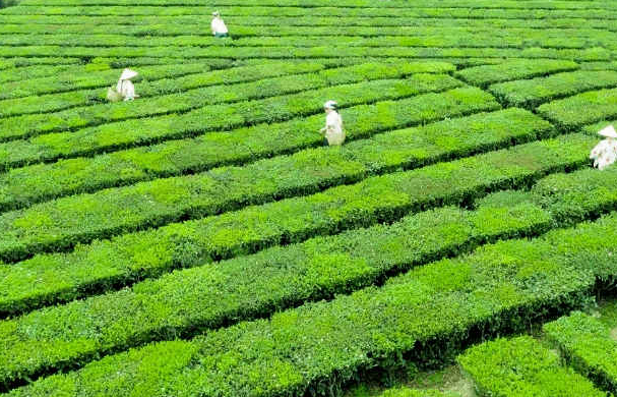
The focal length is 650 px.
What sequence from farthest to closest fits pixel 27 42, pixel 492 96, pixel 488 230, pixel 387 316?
1. pixel 27 42
2. pixel 492 96
3. pixel 488 230
4. pixel 387 316

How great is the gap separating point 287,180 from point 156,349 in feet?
18.6

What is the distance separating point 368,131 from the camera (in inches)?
669

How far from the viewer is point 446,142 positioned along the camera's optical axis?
15.8 metres

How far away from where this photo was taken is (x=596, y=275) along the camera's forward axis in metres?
10.5

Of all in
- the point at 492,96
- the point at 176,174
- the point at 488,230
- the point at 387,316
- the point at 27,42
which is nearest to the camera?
the point at 387,316

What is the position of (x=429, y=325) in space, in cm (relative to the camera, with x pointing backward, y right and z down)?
(-966, 182, 190)

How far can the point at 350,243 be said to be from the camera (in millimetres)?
11884

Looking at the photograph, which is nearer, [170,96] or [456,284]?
[456,284]

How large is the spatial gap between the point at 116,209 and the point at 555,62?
15131 mm

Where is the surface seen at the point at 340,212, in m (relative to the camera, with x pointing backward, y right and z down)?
(-13.02, 0.65, 0.27)

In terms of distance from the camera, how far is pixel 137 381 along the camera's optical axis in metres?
9.21

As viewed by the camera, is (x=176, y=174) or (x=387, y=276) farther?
(x=176, y=174)

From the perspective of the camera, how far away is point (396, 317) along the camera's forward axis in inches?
389

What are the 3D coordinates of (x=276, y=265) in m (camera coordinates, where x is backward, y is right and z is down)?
(-11.46, -0.51, 1.14)

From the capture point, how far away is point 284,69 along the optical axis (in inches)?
879

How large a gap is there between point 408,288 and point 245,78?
13.0 metres

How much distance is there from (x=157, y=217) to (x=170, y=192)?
0.90 meters

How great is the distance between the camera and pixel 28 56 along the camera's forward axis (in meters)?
25.8

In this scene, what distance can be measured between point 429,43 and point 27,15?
19.6 metres

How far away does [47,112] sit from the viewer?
1981cm

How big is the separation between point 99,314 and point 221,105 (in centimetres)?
968

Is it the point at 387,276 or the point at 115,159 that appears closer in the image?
the point at 387,276
